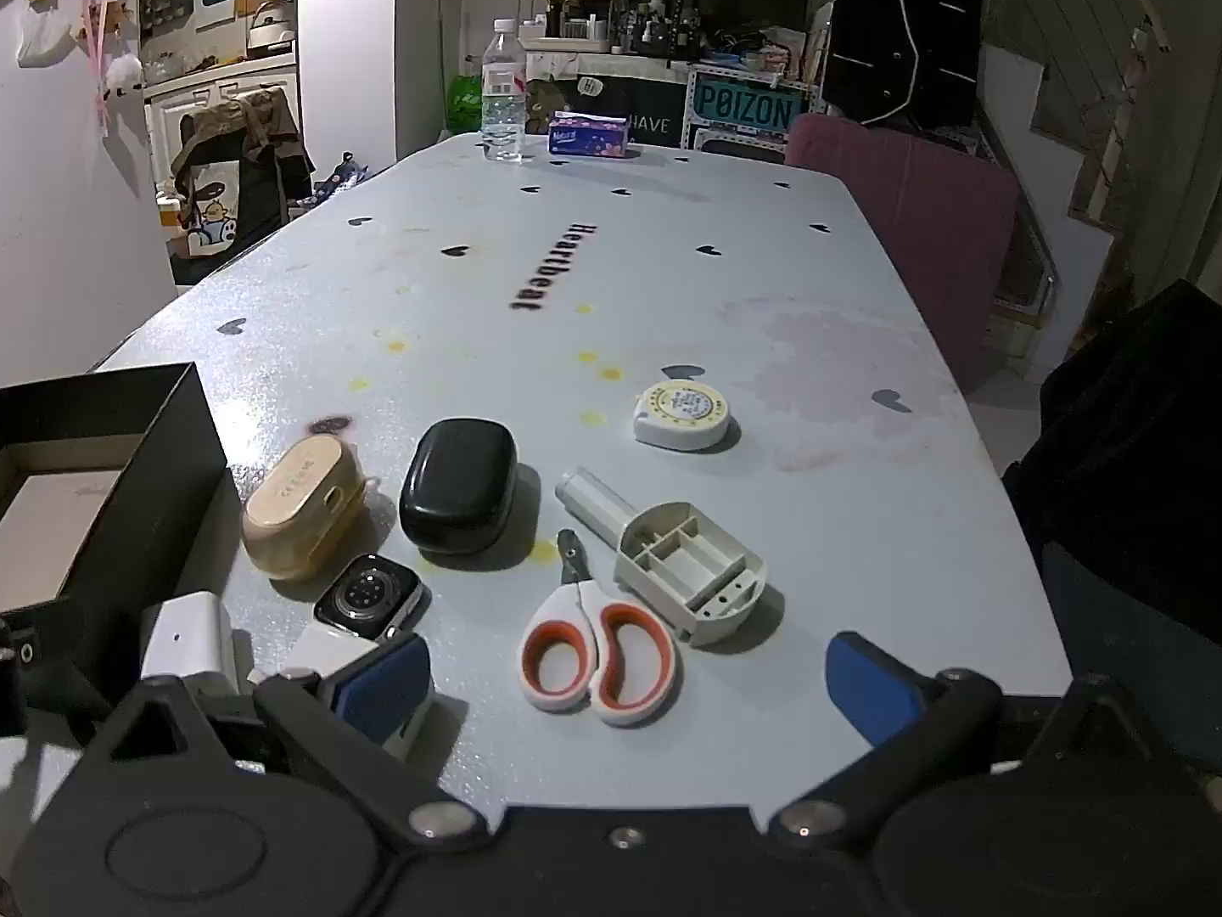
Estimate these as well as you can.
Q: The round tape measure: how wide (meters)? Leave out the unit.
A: 0.053
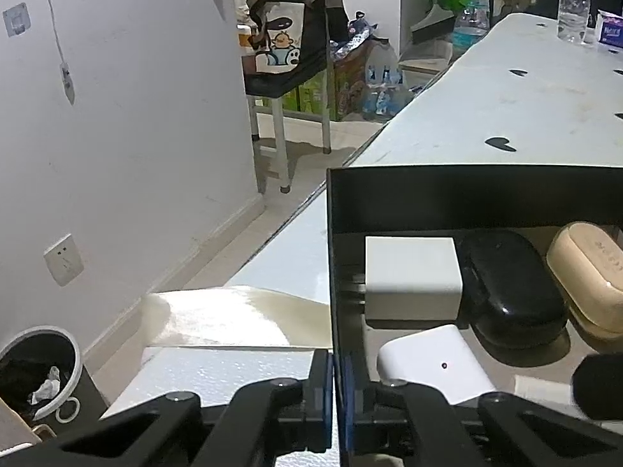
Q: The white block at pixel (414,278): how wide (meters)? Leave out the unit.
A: 0.049
